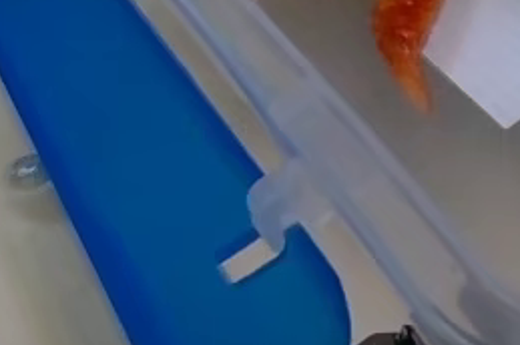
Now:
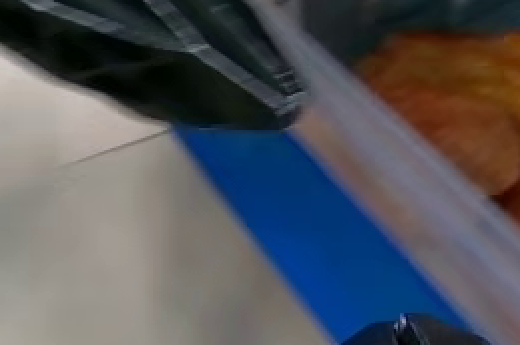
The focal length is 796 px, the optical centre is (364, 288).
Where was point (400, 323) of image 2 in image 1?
on the gripper
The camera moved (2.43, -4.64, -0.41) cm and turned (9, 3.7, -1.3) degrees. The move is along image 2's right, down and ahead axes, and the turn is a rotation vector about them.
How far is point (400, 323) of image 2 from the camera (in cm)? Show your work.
Match in image 1: it moves with the camera, so can't triangulate
Depth ~ 8.8 cm
